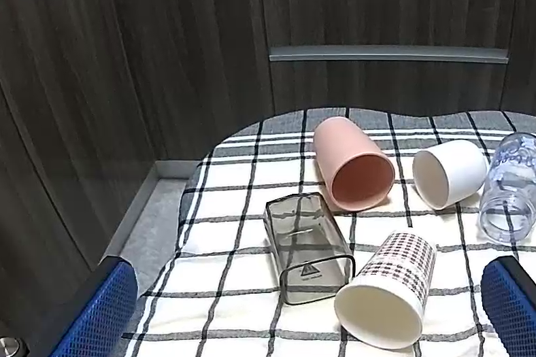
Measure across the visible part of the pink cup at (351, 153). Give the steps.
True span ≈ 11.5 cm
Opposite edges: (339, 116), (369, 207)
Span in pixels = sqrt((369 - 339)^2 + (207 - 116)^2) = 96 px
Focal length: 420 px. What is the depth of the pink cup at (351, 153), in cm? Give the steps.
Depth = focal length * true span / span in pixels = 420 * 11.5 / 96 = 50.3 cm
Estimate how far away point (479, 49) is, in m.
0.944
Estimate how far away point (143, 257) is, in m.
1.021
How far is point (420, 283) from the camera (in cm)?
31.0
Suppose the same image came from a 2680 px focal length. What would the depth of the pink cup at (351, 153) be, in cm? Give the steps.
Depth = focal length * true span / span in pixels = 2680 * 11.5 / 96 = 321.0 cm
